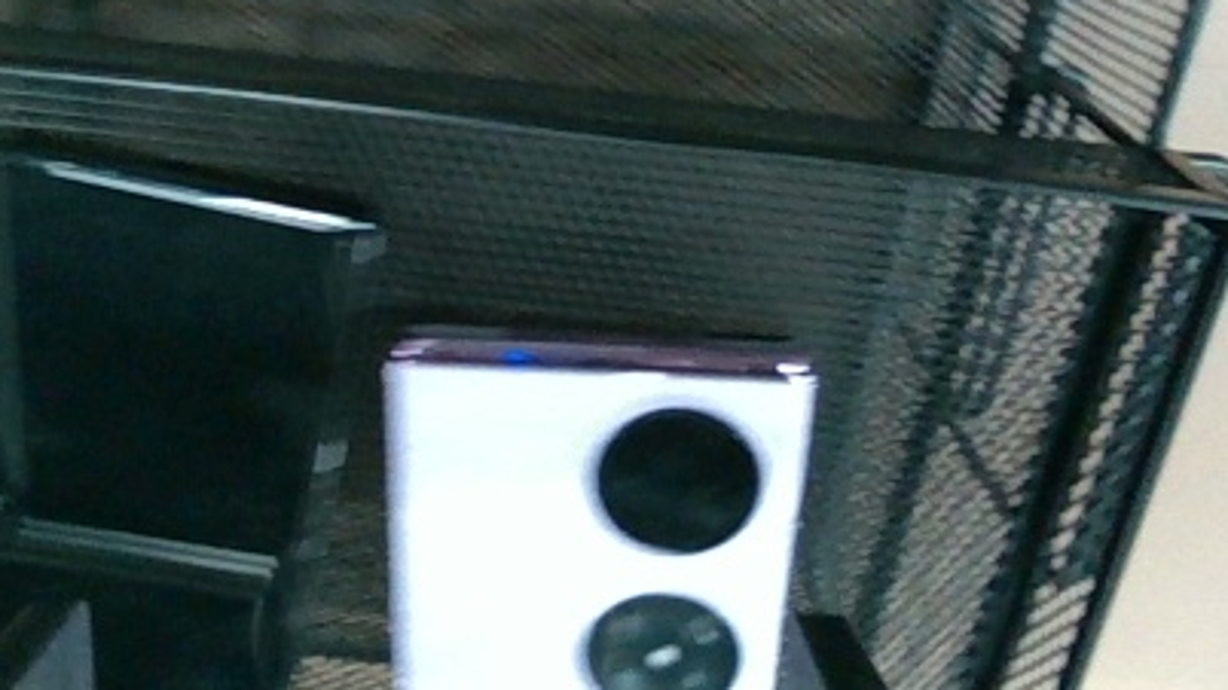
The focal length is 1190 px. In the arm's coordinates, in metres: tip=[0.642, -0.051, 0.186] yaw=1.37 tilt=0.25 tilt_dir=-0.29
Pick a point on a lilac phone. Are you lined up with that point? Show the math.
Lilac phone: pixel (603, 529)
Going straight down, the gripper lands at: (470, 430)
Gap right in the image: about 0.024 m
Gap up in the image: about -0.021 m
Image right, in the arm's axes = (cos(yaw), sin(yaw)) = (cos(1.37), sin(1.37)) = (0.199, 0.980)
Image up, in the arm's axes = (-sin(yaw), cos(yaw)) = (-0.980, 0.199)
Move = gap right * image right + gap up * image up = 0.024 * (0.199, 0.980) + (-0.021) * (-0.980, 0.199) = (0.025, 0.019) m
Goal = tip + move = (0.642, -0.051) + (0.025, 0.019) = (0.667, -0.032) m
Length of the move = sqrt(0.025^2 + 0.019^2) = 0.031 m
Lined up (within 0.02 m)? 0.031 >= 0.02, so no
